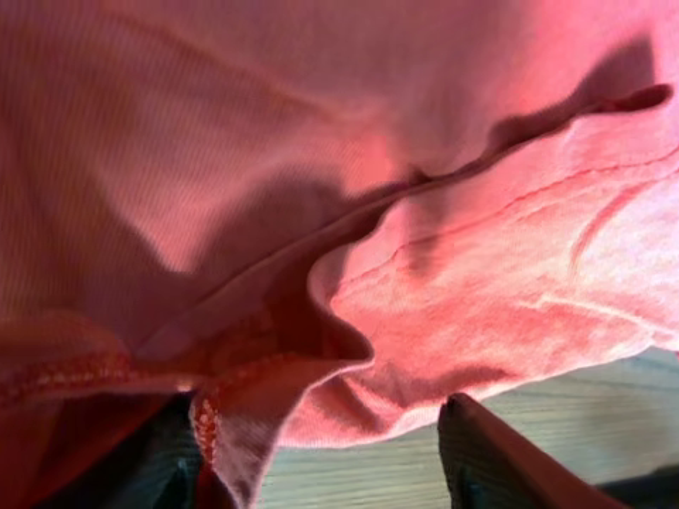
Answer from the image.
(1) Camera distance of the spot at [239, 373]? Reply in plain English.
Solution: From the viewpoint of this photo, the spot at [239, 373] is 3.7 inches away.
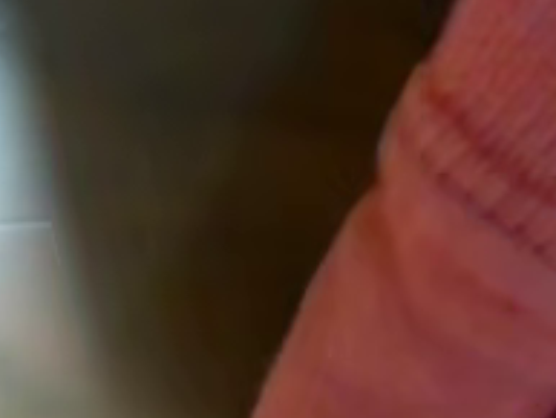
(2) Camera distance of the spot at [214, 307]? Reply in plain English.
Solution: From the viewpoint of this photo, the spot at [214, 307] is 3.2 inches away.
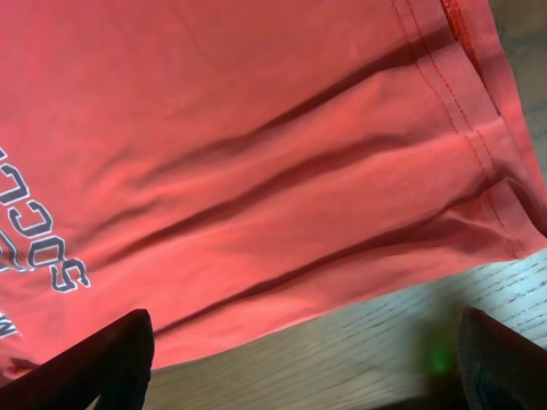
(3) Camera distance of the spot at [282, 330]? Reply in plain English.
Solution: From the viewpoint of this photo, the spot at [282, 330] is 11.2 inches away.
